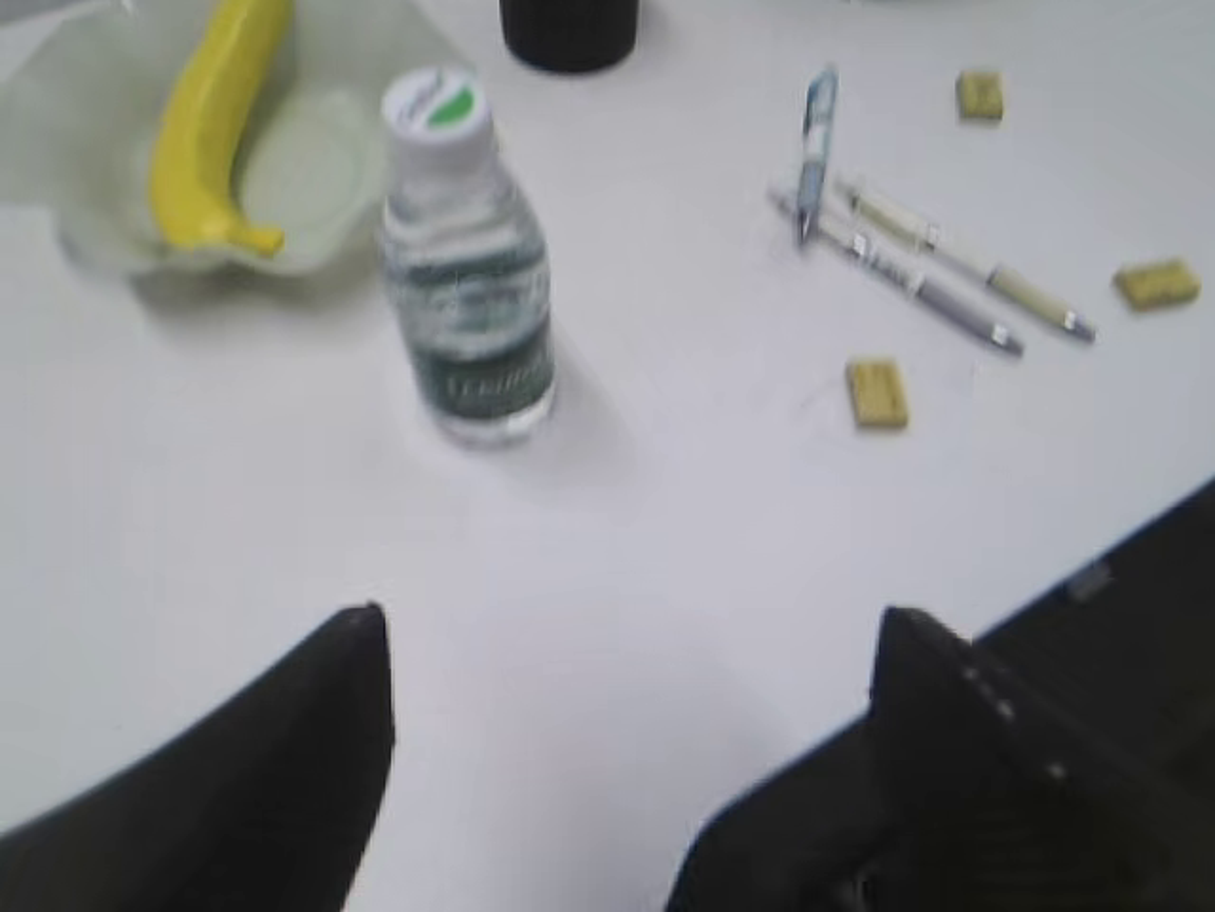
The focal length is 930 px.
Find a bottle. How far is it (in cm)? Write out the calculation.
Pixel: (466, 285)
Opposite edges: (384, 267), (546, 244)
Span in pixels = √((546 − 384)² + (267 − 244)²) = 164 px
Physical span ≈ 5.4 cm
Distance from the camera = focal length × physical span ÷ span in pixels = 930 × 5.4 ÷ 164 = 30.6 cm
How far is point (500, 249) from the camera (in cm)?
30.1
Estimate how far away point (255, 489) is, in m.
0.39
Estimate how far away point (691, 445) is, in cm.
40.3
